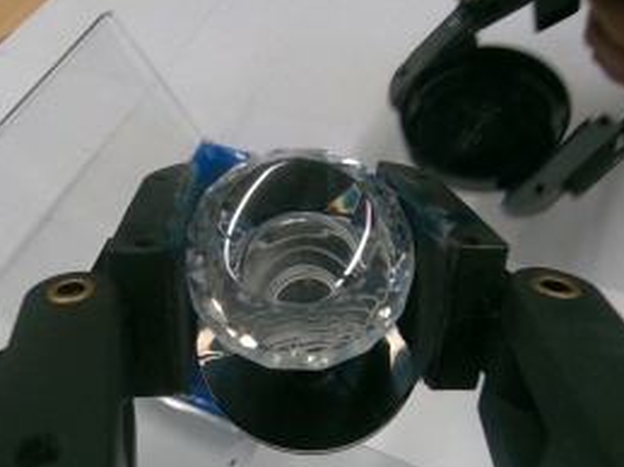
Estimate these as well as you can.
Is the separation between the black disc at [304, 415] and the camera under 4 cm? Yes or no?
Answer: no
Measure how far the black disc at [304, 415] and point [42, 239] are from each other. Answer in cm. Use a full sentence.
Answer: The estimated distance from point [42, 239] to the black disc at [304, 415] is 23.0 cm.
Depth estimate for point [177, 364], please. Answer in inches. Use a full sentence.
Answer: The depth of point [177, 364] is 3.3 in.
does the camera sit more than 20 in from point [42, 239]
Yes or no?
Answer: no
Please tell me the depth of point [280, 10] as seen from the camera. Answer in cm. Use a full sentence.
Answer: From the viewpoint of this photo, point [280, 10] is 38.4 cm away.
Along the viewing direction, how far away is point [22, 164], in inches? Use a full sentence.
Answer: Measured from the camera, point [22, 164] is 8.2 in away.
